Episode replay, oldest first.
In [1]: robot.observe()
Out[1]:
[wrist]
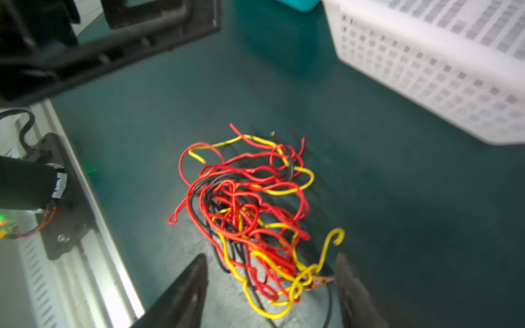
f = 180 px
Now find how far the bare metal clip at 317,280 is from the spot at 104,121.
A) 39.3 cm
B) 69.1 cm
A)
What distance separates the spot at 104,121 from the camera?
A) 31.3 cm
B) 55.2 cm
A)
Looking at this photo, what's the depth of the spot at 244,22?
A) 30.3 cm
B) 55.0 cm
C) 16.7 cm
A)
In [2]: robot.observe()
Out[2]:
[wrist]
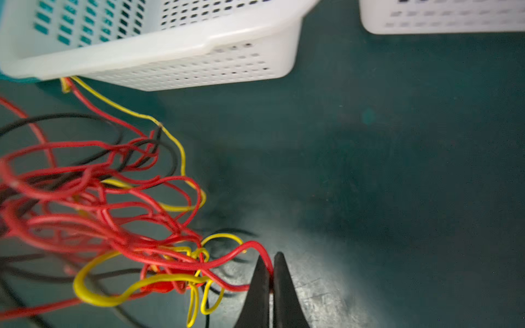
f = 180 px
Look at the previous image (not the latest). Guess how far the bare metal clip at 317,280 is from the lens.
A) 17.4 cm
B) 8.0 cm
A)
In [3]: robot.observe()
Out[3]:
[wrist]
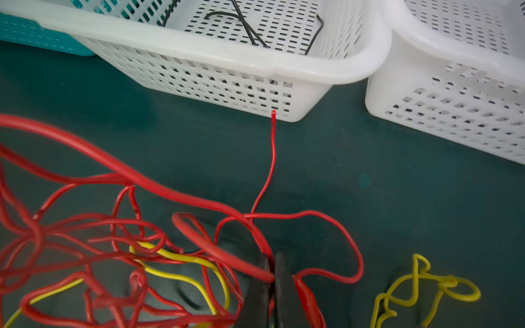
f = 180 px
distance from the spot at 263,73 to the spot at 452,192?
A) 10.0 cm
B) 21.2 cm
B)
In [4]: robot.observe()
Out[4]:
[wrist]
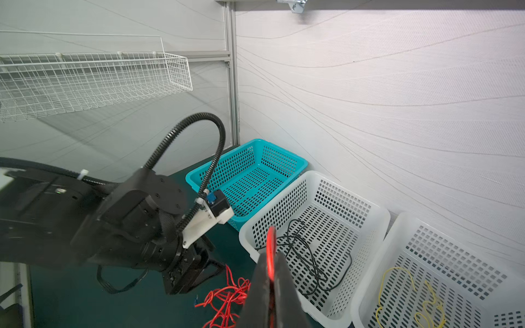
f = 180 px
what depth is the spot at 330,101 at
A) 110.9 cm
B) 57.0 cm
B)
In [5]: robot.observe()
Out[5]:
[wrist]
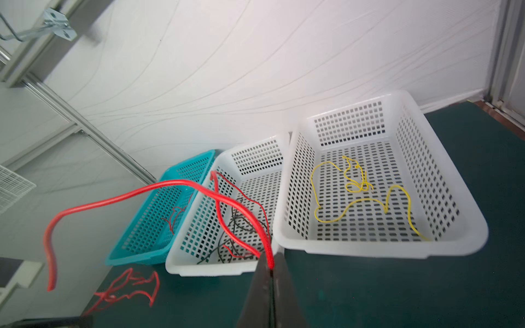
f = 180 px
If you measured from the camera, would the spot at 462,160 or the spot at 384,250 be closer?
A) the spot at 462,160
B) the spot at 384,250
B)
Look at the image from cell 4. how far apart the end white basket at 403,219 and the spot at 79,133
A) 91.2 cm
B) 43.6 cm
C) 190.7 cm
A)
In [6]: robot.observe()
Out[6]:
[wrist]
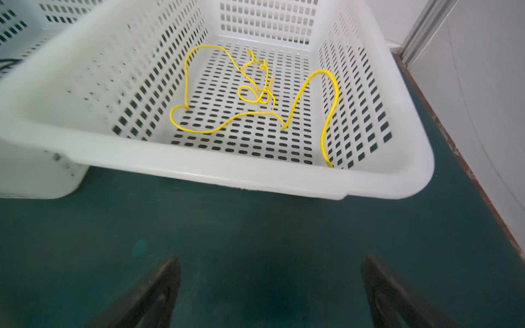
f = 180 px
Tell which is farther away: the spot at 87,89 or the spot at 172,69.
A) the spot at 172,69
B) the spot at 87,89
A)
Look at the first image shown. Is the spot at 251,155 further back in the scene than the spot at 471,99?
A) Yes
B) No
A)
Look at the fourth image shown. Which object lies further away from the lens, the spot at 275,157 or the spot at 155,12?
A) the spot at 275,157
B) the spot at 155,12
A)
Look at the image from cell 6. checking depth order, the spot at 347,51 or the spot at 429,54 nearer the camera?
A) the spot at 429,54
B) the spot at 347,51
B)
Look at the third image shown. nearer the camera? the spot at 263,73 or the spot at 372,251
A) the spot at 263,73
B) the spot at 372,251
A)
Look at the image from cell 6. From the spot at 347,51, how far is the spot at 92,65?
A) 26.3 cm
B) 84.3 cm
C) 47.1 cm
A)
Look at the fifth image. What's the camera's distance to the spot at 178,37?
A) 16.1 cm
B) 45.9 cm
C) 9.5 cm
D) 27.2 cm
B)
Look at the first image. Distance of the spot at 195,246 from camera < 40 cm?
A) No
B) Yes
B)
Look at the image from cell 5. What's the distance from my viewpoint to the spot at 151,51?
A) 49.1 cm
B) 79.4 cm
A)
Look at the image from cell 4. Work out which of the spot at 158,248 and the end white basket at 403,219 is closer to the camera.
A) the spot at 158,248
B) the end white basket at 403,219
A)
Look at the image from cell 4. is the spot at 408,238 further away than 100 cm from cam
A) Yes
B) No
B)
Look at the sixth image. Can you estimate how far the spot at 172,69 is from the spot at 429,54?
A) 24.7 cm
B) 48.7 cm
B)
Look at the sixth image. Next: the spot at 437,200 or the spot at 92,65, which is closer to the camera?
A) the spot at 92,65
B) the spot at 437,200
A)
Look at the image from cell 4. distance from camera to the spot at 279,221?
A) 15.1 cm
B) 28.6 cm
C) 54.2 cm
C)
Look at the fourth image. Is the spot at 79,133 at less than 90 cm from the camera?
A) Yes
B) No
A)
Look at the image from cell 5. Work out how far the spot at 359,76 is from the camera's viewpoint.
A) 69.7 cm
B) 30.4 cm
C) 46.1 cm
C)
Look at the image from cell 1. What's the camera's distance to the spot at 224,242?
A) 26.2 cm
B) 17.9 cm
B)
